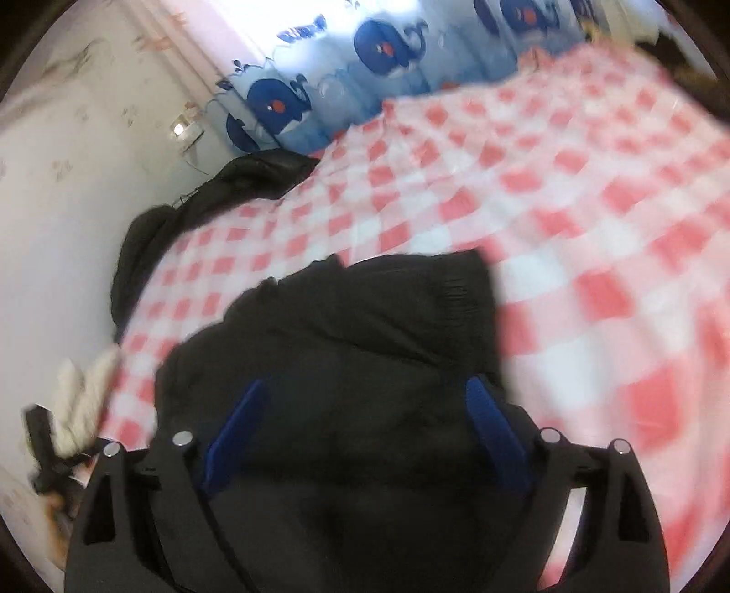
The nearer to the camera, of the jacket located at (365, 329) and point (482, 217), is the jacket located at (365, 329).
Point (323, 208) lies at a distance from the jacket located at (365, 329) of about 16.4in.
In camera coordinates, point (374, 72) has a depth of 25.9in.
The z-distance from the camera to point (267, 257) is 24.2in.
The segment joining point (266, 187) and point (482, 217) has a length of 28.0in.
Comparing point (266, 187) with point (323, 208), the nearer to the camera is point (323, 208).
